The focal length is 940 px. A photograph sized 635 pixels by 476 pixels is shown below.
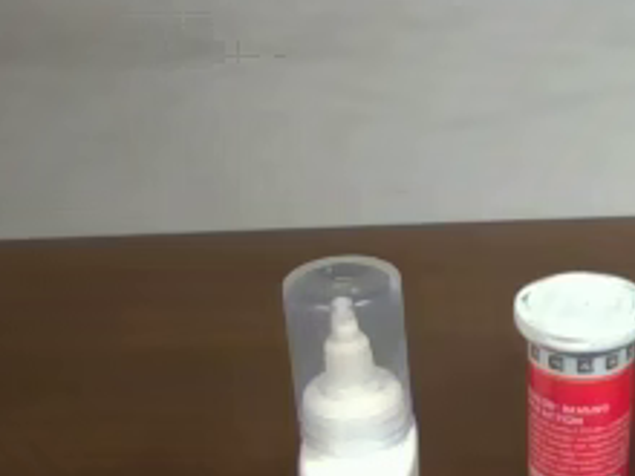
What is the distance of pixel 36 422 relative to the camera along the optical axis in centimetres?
46.8

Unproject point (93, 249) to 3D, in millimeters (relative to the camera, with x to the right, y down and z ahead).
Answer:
(-142, 10, 651)

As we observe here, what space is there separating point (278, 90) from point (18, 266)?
0.649 feet

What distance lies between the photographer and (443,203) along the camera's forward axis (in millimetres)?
623

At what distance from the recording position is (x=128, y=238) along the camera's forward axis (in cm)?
66.1

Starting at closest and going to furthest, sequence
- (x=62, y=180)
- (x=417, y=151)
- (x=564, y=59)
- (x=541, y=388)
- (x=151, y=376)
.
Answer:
(x=541, y=388), (x=151, y=376), (x=564, y=59), (x=417, y=151), (x=62, y=180)

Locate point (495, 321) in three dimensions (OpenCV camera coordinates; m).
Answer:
(0.097, 0.045, 0.503)

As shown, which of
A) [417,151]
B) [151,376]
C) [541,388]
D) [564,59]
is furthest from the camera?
[417,151]

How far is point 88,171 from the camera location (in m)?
0.65

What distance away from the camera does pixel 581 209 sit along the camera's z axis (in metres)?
0.61

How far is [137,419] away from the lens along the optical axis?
1.507 ft

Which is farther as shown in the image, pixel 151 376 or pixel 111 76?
pixel 111 76

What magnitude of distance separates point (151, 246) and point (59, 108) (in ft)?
0.33

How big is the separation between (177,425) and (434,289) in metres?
0.17

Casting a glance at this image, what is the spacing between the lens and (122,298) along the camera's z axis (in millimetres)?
579

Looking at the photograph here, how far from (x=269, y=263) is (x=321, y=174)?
7.1 cm

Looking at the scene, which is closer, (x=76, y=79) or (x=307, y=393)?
(x=307, y=393)

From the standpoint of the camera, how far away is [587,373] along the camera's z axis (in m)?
0.22

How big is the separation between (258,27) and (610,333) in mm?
418

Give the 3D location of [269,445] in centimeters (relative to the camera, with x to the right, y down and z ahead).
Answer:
(-2.1, 9.4, 42.5)

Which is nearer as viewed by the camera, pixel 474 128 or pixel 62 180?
pixel 474 128

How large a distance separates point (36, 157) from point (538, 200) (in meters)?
0.33

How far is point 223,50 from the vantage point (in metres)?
0.60
